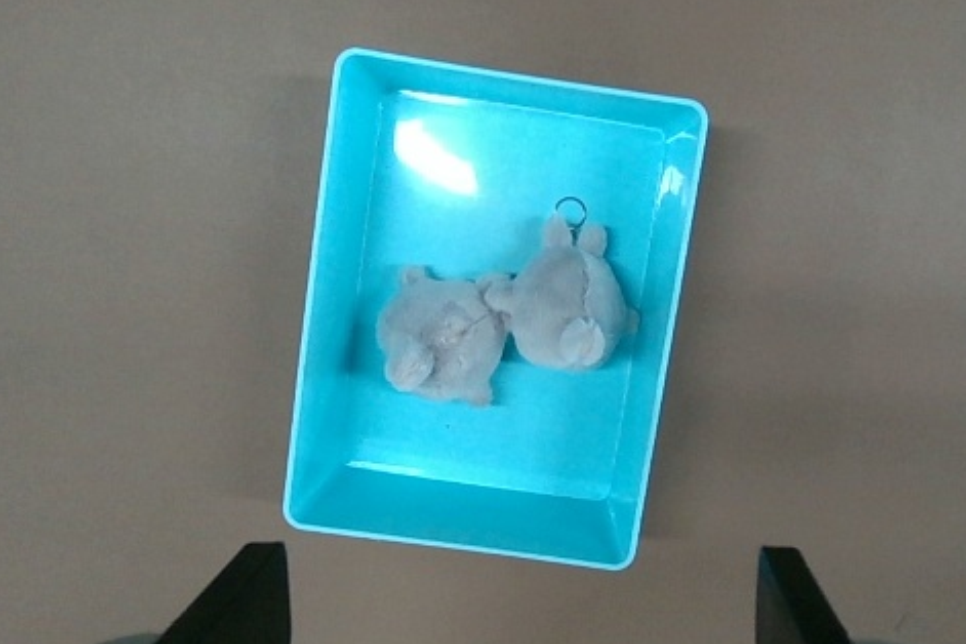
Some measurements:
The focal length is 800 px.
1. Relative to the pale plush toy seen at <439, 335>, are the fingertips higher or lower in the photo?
The fingertips are lower in the photo.
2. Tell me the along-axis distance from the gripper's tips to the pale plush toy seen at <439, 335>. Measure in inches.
I'd say 15.5 inches.
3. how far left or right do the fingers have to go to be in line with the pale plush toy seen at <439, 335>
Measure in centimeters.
8.3 centimeters to the left or so.
